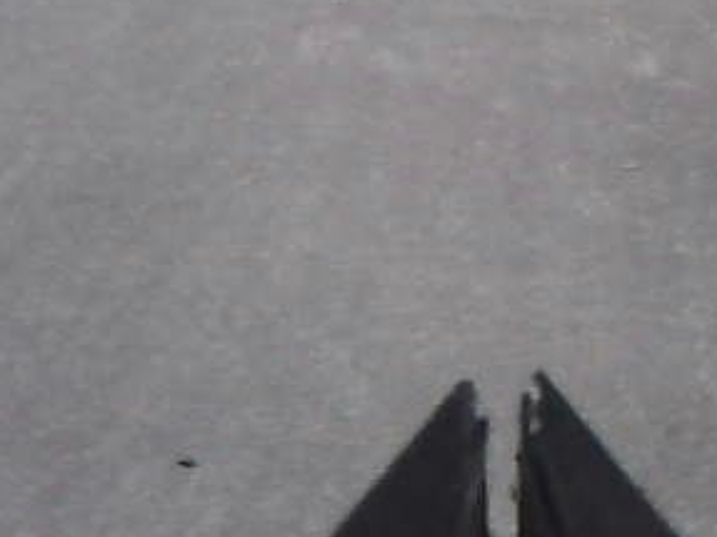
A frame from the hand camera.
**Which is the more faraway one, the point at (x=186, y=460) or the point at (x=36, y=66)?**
the point at (x=36, y=66)

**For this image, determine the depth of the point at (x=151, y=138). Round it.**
0.37 metres

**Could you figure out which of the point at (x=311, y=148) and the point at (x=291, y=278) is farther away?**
the point at (x=311, y=148)

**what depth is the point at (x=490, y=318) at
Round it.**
0.30 metres

